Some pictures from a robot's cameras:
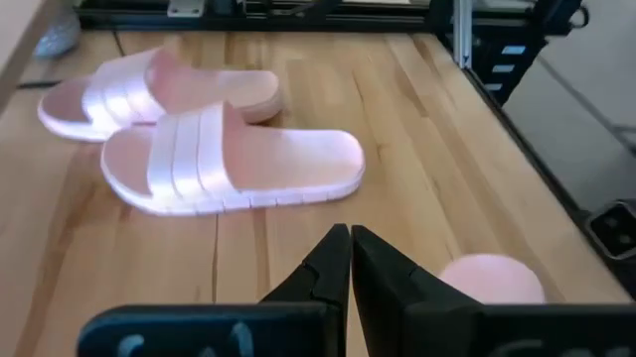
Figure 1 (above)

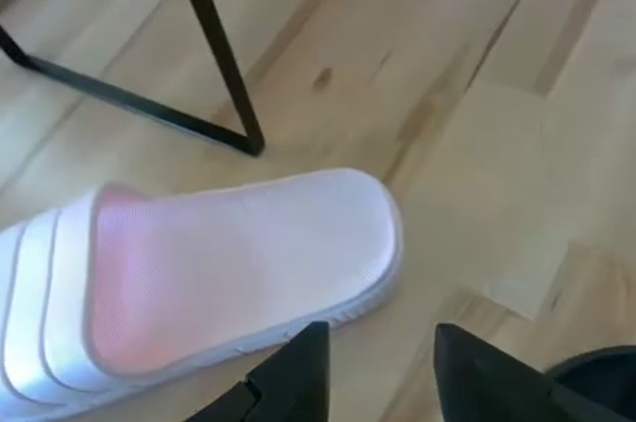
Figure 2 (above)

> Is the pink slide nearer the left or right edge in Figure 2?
left
